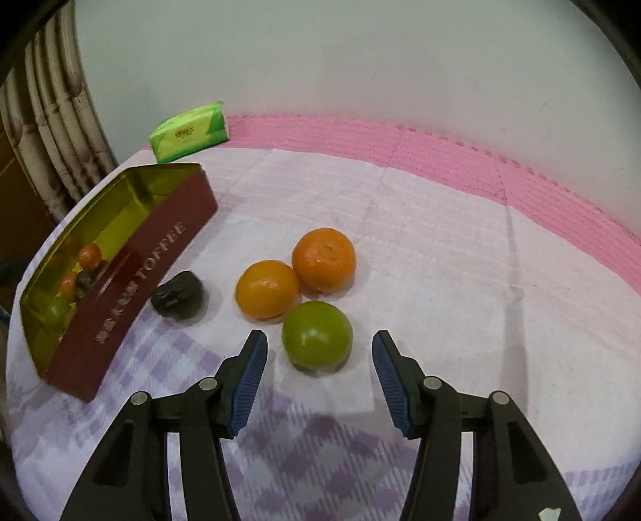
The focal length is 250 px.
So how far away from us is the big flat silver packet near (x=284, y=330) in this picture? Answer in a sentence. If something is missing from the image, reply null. null
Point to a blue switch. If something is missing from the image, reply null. null
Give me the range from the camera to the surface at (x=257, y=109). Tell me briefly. Roughly 40.7 centimeters.
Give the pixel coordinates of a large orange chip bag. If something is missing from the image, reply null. null
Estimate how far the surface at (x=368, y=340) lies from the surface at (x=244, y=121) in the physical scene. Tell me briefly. 46.3 centimeters
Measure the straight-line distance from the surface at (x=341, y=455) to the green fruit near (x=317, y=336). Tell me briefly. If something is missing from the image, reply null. Roughly 6.6 centimeters.
